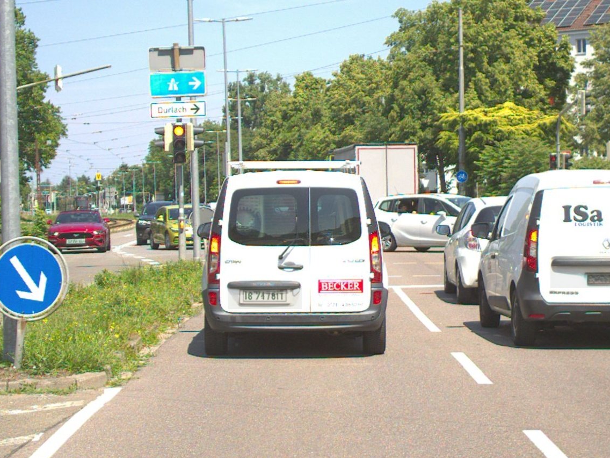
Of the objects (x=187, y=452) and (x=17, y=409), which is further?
(x=17, y=409)

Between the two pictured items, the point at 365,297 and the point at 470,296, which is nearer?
the point at 365,297

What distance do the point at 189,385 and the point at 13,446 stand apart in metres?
3.63

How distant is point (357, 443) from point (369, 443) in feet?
0.29

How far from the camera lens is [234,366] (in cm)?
1668

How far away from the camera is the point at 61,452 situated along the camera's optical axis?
11.1 m

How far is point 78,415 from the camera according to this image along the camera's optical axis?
13.0 meters

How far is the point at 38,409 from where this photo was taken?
13362 mm

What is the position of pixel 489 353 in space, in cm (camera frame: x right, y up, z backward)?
(179, -120, -1778)

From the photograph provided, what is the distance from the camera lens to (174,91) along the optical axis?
39.1 metres

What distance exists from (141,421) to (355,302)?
16.1 feet

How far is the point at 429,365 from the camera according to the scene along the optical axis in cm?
1649

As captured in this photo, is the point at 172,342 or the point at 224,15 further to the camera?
the point at 224,15

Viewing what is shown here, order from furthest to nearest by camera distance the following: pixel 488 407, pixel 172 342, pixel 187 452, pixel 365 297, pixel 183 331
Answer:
pixel 183 331 > pixel 172 342 > pixel 365 297 > pixel 488 407 > pixel 187 452

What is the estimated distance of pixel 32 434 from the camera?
39.3 feet

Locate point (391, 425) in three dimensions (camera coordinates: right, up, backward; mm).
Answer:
(579, -1306, -12328)

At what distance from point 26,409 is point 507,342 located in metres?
7.20

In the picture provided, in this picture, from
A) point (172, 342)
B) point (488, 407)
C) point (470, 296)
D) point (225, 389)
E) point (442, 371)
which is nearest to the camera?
point (488, 407)

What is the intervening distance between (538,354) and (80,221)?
43723 millimetres

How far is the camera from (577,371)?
1597 cm

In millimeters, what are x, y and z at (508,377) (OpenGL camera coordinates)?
(1725, -1243, -15559)

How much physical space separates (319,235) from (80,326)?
289cm

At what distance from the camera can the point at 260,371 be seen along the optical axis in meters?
16.1
